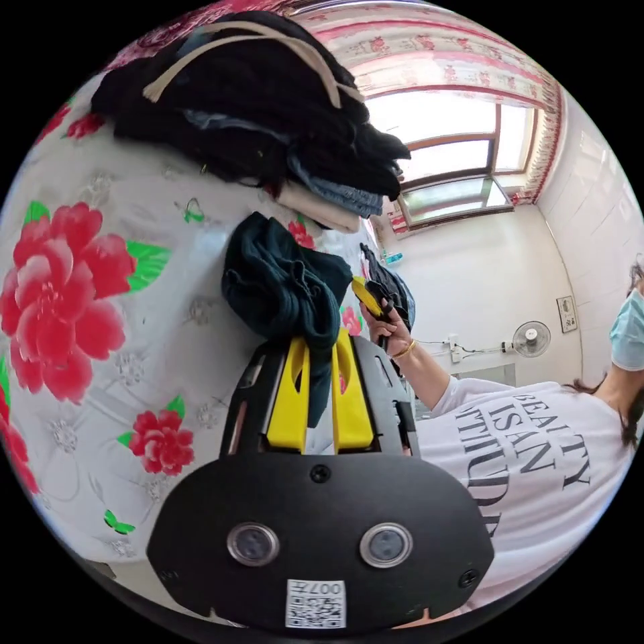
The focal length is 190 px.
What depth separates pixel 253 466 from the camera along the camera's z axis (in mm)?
46

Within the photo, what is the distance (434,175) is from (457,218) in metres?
0.58

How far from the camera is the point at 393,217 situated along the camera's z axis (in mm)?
1942

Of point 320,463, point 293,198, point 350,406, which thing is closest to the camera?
point 320,463

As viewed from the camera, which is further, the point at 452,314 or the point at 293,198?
the point at 452,314

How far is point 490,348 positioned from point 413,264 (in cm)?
130.1

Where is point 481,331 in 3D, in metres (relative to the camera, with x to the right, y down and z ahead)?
(1.700, 0.039, 1.611)

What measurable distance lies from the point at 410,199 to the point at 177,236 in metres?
2.51

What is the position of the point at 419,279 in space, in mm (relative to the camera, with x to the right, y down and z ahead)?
(1098, -553, 1975)

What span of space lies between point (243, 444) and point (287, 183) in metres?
0.49

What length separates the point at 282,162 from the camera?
0.28 m

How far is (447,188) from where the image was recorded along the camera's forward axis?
1.62 meters

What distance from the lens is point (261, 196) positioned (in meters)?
0.34

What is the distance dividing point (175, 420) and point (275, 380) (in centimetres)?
16.9

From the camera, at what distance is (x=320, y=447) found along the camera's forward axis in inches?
13.79

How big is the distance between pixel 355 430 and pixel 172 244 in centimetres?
26.2

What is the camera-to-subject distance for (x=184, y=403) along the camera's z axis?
164 mm

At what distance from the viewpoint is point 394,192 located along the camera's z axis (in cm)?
42.4

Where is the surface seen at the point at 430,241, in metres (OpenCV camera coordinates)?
(1.260, -1.023, 1.900)

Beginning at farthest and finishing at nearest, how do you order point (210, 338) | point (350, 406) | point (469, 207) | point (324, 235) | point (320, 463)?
point (469, 207)
point (324, 235)
point (210, 338)
point (350, 406)
point (320, 463)

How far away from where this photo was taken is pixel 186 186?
182 millimetres

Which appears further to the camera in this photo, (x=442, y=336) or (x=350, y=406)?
(x=442, y=336)
